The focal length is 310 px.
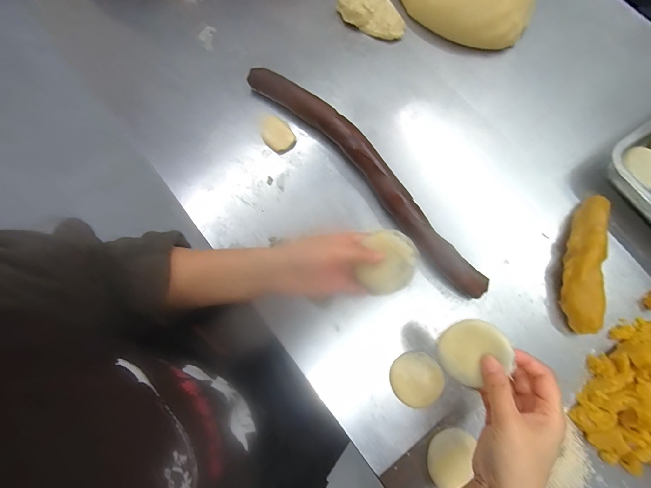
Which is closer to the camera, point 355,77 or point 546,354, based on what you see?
point 546,354

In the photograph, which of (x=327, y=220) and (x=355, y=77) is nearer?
(x=327, y=220)

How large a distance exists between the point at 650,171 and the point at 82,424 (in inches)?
26.25

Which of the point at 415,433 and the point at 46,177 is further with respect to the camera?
the point at 46,177

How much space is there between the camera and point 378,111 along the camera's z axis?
0.489 meters

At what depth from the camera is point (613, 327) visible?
0.402 m

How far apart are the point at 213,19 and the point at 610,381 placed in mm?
761

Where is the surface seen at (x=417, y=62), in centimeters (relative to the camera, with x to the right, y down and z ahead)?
(14.8, -29.5, 50.7)

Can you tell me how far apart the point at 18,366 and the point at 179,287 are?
0.450 feet

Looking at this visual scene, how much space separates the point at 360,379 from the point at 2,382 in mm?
347

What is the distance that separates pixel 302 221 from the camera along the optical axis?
1.479 ft

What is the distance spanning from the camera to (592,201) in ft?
1.383

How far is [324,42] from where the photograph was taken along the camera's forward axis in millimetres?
514

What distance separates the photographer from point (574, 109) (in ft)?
1.582

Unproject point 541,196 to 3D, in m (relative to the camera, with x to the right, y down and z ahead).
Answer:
(0.317, -0.070, 0.460)

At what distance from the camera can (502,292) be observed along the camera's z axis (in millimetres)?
418

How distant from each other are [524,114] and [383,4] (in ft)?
0.928

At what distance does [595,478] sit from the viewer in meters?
0.365

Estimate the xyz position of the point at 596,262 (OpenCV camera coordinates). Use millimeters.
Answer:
(341, 23, 394)

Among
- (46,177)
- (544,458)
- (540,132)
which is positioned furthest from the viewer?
(46,177)

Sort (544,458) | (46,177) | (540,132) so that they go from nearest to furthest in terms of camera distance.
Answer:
(544,458) < (540,132) < (46,177)

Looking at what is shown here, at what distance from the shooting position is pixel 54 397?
0.186 m

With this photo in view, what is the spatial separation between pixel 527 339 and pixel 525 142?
0.292 metres
